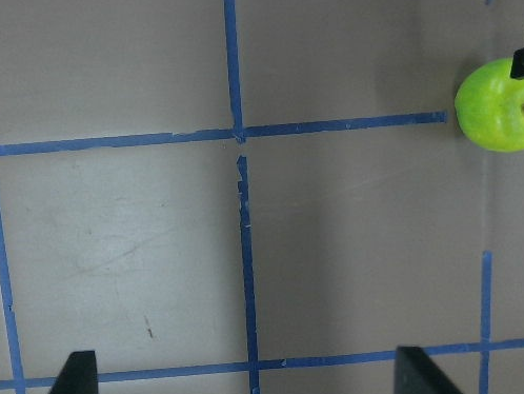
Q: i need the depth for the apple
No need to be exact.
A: 40 cm
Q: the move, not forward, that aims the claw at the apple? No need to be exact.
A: right: 22 cm, up: 9 cm
